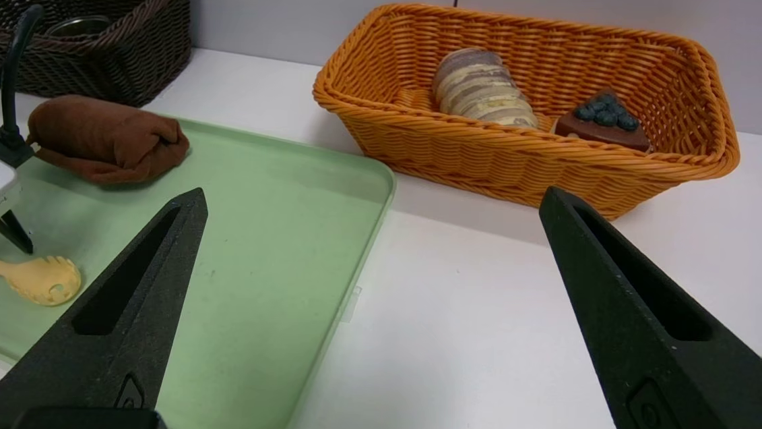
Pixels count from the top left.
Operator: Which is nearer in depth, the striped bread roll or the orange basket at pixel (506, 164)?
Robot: orange basket
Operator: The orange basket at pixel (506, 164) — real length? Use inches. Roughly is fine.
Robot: 12
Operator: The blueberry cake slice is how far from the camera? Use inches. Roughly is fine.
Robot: 13
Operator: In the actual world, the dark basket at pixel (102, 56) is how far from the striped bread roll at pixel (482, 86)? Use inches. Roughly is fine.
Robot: 14
